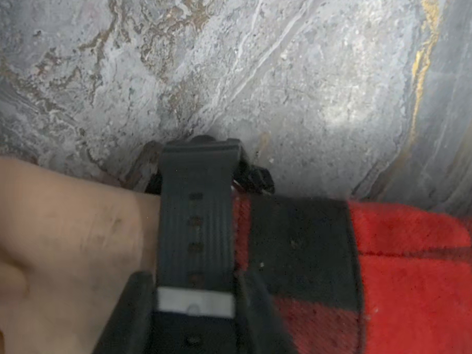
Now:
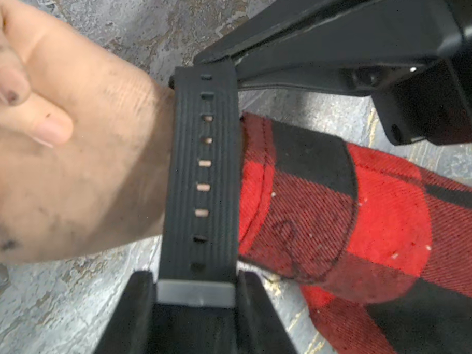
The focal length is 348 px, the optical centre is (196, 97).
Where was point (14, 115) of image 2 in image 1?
moved
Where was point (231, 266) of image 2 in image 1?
moved
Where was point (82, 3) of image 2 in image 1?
out of view
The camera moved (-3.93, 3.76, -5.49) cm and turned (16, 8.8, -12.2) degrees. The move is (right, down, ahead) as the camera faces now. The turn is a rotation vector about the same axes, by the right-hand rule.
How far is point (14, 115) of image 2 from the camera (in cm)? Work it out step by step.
Match in image 1: it moved, so can't triangulate
Estimated depth ≈ 11.0 cm
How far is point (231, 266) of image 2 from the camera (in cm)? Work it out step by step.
Match in image 1: it moved, so can't triangulate
Estimated depth ≈ 8.9 cm
